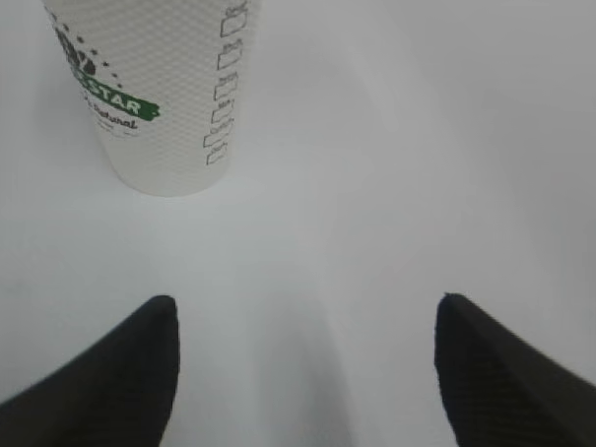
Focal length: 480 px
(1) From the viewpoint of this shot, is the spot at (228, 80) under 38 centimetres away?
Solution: yes
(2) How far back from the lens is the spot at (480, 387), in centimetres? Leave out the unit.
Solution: 9.4
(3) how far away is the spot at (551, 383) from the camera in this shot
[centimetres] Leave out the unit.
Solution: 7.9
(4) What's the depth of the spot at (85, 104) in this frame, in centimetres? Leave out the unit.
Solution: 25.1
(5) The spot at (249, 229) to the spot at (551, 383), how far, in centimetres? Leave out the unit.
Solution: 15.1
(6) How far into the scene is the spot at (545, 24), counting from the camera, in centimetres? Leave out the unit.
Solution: 35.1
